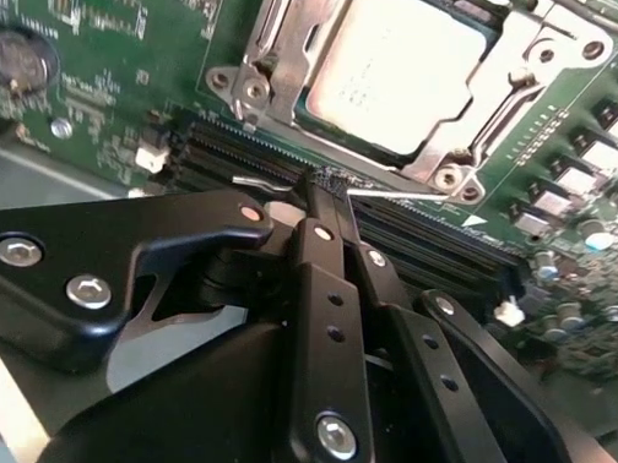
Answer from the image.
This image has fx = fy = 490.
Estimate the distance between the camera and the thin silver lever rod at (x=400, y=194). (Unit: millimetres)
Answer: about 176 millimeters
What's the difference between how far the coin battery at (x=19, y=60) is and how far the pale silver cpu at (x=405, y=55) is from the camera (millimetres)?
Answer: about 21 millimeters
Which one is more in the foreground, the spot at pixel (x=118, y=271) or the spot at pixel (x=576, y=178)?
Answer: the spot at pixel (x=118, y=271)
